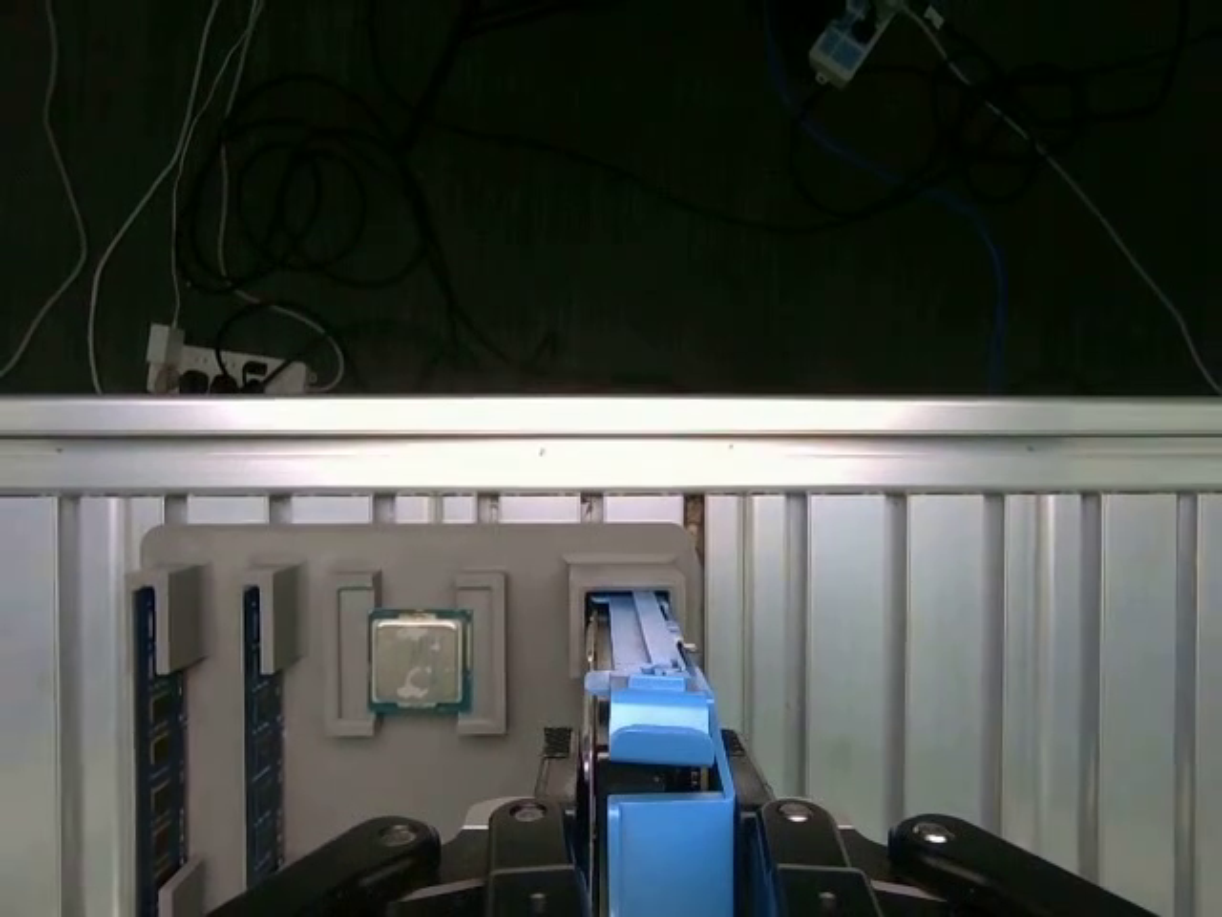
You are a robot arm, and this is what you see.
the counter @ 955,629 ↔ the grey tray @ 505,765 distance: 18.5 centimeters
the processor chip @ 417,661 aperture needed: 3.6 centimeters
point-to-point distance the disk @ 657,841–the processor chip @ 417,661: 17.2 centimeters
